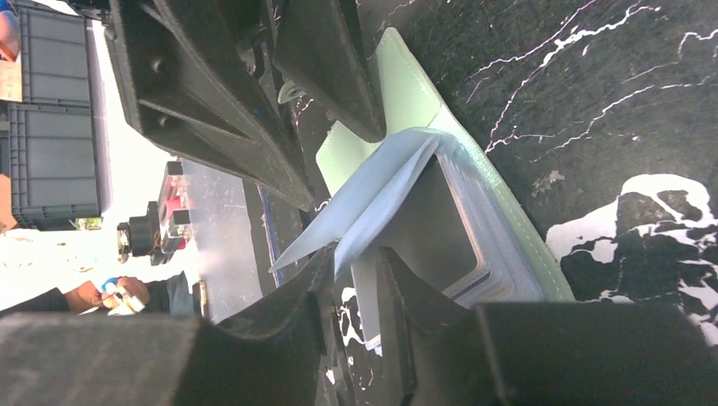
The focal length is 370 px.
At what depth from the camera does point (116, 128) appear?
2076 mm

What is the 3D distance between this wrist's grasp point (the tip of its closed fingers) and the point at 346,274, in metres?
0.10

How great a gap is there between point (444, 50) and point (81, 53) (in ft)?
8.85

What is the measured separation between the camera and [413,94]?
0.591ft

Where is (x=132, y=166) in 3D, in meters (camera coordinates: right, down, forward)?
(-1.279, -0.229, 2.050)

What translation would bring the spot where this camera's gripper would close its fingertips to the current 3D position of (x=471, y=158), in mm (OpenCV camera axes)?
(49, -39, 5)

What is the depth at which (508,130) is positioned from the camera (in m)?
0.14

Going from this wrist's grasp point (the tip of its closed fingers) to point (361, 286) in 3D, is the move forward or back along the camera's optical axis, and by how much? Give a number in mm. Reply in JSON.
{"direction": "forward", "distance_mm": 67}

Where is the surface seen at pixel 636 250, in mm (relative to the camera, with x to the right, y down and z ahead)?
(84, 13, 110)

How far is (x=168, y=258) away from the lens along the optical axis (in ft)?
3.31

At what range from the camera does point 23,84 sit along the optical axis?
1943 mm

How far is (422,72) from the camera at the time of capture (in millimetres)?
175

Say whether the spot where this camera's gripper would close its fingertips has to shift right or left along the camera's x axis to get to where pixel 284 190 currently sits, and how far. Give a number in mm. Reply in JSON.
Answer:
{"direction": "left", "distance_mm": 32}

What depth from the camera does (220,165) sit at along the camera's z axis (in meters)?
0.17

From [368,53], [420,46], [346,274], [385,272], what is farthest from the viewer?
[346,274]

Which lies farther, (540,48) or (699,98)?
(540,48)

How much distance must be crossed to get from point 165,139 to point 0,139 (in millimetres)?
2401

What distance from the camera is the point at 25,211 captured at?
177.7 cm

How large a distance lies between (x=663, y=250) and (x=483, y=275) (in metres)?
0.06

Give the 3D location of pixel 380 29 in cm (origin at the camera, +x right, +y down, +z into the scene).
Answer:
(1.2, -9.8, 20.2)

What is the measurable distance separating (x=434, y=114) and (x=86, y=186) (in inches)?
90.59

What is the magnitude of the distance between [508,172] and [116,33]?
149mm

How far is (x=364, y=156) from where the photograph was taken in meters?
0.22

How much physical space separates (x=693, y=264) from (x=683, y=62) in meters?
0.06

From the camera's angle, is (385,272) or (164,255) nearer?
(385,272)

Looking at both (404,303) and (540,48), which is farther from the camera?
(540,48)

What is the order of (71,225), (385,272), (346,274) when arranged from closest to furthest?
(385,272) < (346,274) < (71,225)
